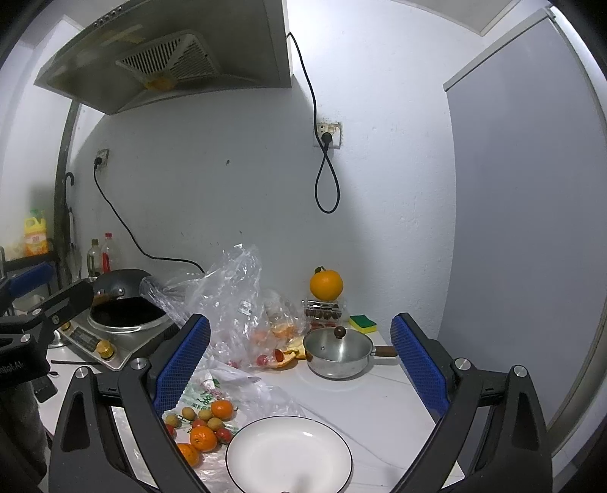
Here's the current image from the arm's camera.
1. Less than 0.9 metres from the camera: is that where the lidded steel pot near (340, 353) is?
yes
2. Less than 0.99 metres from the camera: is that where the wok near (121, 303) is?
yes
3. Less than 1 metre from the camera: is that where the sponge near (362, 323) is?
yes
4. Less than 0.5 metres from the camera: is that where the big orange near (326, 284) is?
no
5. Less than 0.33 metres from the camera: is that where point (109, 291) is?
no
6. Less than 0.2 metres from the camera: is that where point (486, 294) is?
no
